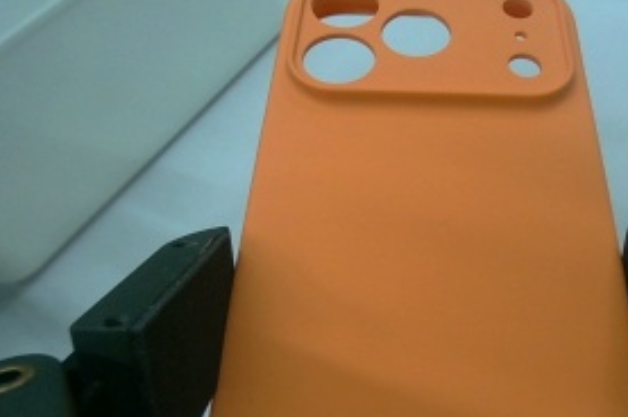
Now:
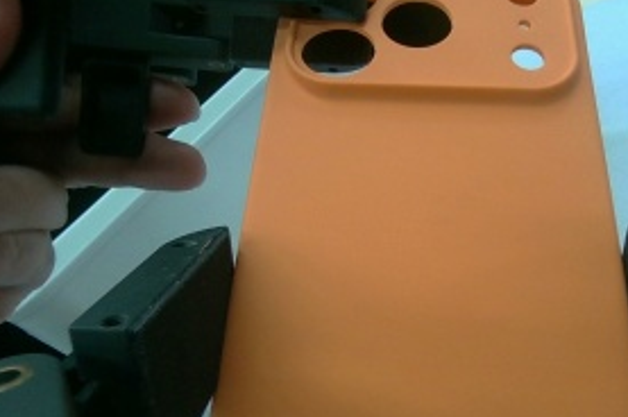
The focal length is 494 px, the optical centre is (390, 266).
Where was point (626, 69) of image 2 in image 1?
hidden
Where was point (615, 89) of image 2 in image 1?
hidden
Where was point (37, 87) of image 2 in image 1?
out of view
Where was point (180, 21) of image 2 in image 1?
out of view
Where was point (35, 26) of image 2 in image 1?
out of view
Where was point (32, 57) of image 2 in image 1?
out of view
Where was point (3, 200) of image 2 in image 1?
out of view
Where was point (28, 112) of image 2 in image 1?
out of view
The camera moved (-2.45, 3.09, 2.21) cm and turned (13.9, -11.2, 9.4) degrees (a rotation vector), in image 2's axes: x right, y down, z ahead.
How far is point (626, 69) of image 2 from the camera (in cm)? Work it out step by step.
Match in image 1: hidden, so can't triangulate
Depth ≈ 25.6 cm
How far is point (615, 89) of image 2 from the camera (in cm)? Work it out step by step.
Match in image 1: hidden, so can't triangulate
Depth ≈ 24.9 cm
